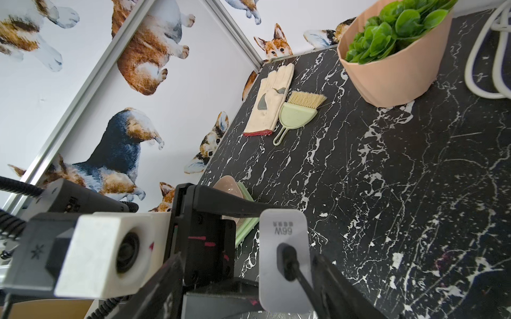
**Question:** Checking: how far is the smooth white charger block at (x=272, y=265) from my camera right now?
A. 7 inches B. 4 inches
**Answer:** B.

